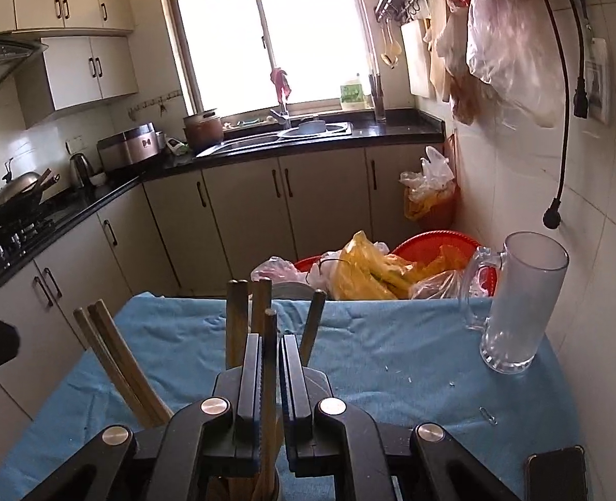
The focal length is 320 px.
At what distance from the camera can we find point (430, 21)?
78.5 centimetres

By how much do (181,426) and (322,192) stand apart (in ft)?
4.363

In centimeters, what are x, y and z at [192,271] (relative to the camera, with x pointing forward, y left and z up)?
(168.9, 64.2, -11.7)

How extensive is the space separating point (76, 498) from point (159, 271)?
1.700 metres

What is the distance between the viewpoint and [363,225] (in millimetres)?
1408

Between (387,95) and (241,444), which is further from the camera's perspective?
(387,95)

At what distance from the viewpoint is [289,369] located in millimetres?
97

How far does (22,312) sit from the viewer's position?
722mm

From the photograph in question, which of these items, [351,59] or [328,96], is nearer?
[351,59]

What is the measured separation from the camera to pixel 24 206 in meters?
0.897

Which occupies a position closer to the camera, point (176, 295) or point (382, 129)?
point (382, 129)

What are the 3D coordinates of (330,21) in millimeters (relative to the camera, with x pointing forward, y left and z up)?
(1481, -172, 1309)

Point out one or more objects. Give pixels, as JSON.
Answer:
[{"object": "dark phone", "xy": [557, 488]}, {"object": "chopstick", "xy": [269, 369]}, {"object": "clear glass mug", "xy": [521, 307]}]

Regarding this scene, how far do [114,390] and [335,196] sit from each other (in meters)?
1.163

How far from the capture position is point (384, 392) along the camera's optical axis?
1.075ft

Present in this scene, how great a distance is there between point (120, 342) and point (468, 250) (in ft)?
2.576

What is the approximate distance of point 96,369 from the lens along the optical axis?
38.2 cm

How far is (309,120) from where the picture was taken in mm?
1645
